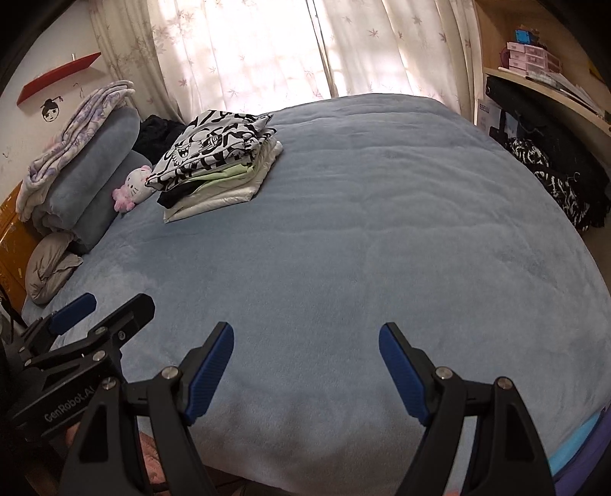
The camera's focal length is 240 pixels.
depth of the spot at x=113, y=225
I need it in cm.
Around 68.1 centimeters
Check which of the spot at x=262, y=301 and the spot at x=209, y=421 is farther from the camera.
The spot at x=262, y=301
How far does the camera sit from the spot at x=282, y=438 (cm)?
Around 18.8 centimeters
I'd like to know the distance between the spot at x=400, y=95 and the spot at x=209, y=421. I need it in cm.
Around 137.5 centimeters
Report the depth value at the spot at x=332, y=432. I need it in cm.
Around 18.5 centimeters
